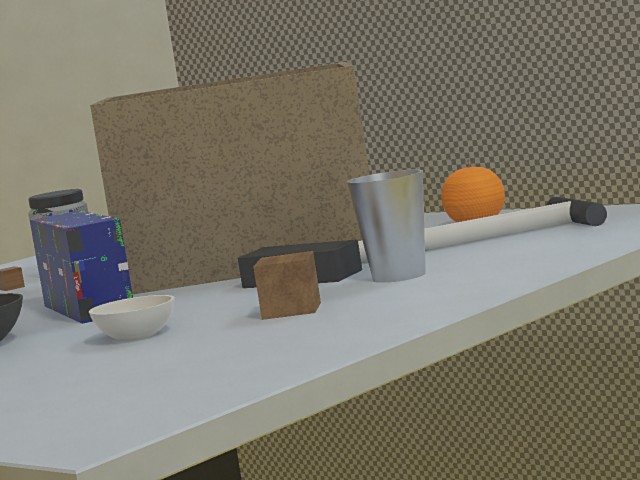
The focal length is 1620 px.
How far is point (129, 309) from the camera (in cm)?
160.9
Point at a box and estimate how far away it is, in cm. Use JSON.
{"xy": [80, 262], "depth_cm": 169.1}
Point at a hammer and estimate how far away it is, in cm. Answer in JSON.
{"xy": [512, 223], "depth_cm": 185.3}
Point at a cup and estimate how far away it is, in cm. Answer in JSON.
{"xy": [391, 223], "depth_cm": 165.0}
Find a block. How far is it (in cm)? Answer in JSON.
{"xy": [11, 278], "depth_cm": 203.3}
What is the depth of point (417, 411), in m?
2.401
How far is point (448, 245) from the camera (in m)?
1.840
